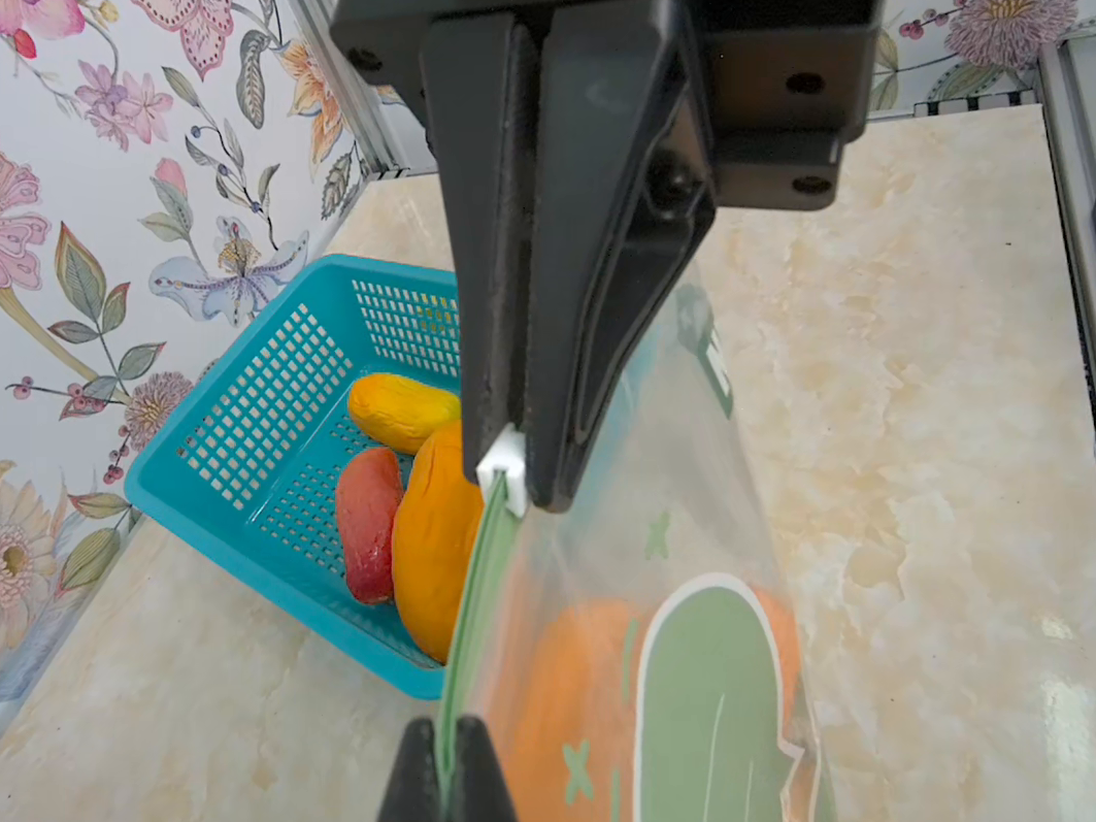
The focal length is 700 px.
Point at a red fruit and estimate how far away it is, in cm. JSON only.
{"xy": [372, 479], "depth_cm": 51.2}
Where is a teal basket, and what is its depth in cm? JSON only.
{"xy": [235, 474], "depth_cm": 58.6}
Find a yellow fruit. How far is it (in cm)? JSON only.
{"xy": [400, 411], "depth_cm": 54.4}
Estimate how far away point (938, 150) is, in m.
0.582
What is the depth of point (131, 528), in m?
0.687
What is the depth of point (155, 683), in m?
0.527
